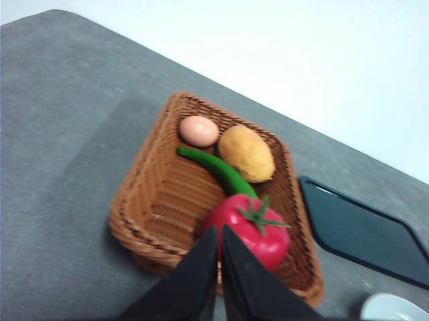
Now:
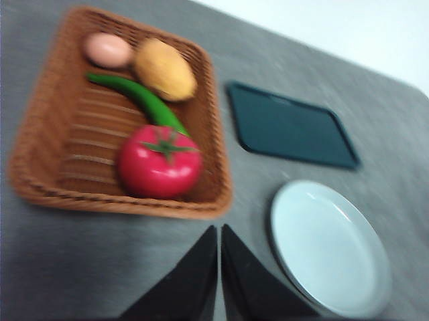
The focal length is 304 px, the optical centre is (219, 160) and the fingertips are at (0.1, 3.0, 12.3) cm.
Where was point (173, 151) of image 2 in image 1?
[264, 223]
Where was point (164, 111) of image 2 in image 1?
[246, 187]
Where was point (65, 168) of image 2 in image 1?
[149, 227]
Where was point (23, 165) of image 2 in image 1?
[127, 208]
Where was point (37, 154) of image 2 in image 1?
[135, 204]
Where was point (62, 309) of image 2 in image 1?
out of view
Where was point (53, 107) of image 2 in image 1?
[152, 167]
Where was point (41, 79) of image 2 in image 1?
[148, 141]
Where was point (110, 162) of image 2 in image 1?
[192, 229]
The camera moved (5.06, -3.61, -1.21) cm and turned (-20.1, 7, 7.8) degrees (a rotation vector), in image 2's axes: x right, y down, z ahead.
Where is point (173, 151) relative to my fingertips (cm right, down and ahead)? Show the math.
In image 1: (264, 223)
Lens distortion: small
Without the rotation = (264, 223) rotated by (20.1, -7, -7.8) degrees = (227, 111)
Shift in x = 227 - 173 = 54 px
Pixels from centre = 227 - 219 = 8 px
Depth = (focal length · move right - pixels from centre · move ahead) / shift = (304 · 5.06 - 8 · (-1.21)) / 54 = (1538.24 - (-9.68)) / 54 = 1547.92 / 54 = 28.7 cm
Right of the camera = (x - centre x) · depth / focal length = (173 - 219) · 28.7 / 304 = -4.3 cm
Down from the camera = (y - centre y) · depth / focal length = (151 - 160) · 28.7 / 304 = -0.8 cm
From the fingertips = (right, down, depth) - fingertips = (-4.3, -0.8, 28.7) - (0.1, 3.0, 12.3) = (-4.4, -3.8, 16.4) cm
Would closing now pinch that exact spot? no
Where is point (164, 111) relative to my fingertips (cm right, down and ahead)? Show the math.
In image 1: (246, 187)
Lens distortion: small
Without the rotation = (246, 187) rotated by (20.1, -7, -7.8) degrees = (205, 77)
Shift in x = 205 - 164 = 41 px
Pixels from centre = 205 - 219 = -14 px
Depth = (focal length · move right - pixels from centre · move ahead) / shift = (304 · 5.06 - (-14) · (-1.21)) / 41 = (1538.24 - 16.94) / 41 = 1521.3 / 41 = 37.1 cm
Right of the camera = (x - centre x) · depth / focal length = (164 - 219) · 37.1 / 304 = -6.7 cm
Down from the camera = (y - centre y) · depth / focal length = (111 - 160) · 37.1 / 304 = -6.0 cm
From the fingertips = (right, down, depth) - fingertips = (-6.7, -6.0, 37.1) - (0.1, 3.0, 12.3) = (-6.8, -9.0, 24.8) cm
Would closing now pinch that exact spot? no
